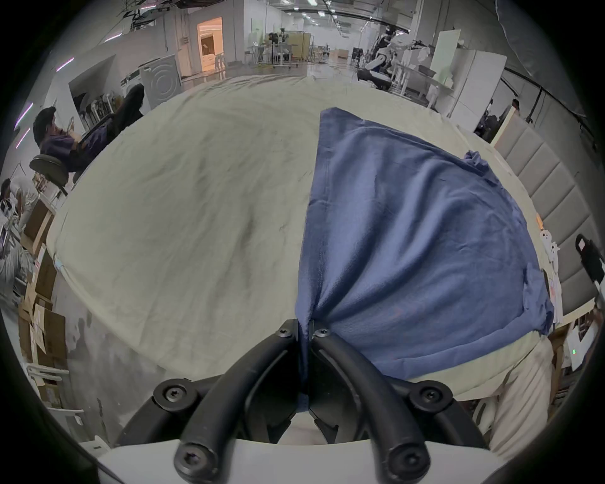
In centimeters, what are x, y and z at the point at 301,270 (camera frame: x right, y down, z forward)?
(-0.1, 2.5, 16.1)

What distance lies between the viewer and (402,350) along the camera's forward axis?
0.128 meters

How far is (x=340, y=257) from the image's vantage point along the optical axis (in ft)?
0.547

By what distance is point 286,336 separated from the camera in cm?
8.5

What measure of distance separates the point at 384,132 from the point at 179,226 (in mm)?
417

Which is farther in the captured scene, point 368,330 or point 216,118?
point 216,118

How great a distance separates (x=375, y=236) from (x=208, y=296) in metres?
0.179

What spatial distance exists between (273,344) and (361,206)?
17.4 centimetres

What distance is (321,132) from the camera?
0.298 meters

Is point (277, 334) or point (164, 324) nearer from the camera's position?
point (277, 334)

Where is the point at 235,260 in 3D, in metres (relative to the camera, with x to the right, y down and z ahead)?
(-0.067, 0.018, 0.170)

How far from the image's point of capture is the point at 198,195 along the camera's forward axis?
0.210m

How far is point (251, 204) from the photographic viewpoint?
20.5 cm

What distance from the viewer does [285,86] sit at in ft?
1.650

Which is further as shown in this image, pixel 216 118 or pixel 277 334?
pixel 216 118

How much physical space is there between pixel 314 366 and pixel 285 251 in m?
0.116

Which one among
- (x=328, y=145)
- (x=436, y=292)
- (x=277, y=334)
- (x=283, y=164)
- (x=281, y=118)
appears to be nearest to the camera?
(x=277, y=334)

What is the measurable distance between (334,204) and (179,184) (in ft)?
0.741

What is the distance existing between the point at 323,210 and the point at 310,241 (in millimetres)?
46

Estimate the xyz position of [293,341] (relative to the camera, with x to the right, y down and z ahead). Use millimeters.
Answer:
(-5, 52, 85)

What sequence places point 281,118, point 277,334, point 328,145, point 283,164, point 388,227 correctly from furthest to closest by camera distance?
point 281,118, point 328,145, point 283,164, point 388,227, point 277,334

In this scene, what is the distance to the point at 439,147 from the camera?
0.333 meters

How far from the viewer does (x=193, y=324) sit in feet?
0.446
